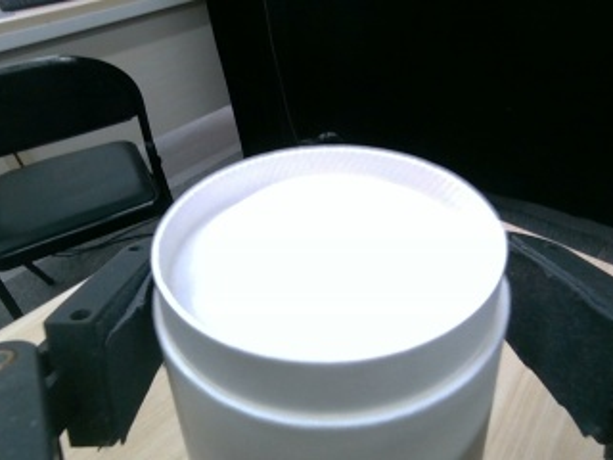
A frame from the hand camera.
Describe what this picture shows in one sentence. A black two-fingered gripper is around a white cylindrical container above a light wooden table, with a dark folding chair in the background.
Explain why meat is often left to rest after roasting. Resting lets the juices settle back through the meat, so less is lost when it is cut.
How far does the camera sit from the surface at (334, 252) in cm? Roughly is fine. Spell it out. nine centimetres
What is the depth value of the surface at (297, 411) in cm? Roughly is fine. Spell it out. six centimetres
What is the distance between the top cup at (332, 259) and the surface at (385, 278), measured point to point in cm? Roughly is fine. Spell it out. one centimetre
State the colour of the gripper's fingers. The gripper's fingers are black.
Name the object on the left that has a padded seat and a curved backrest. A folding chair
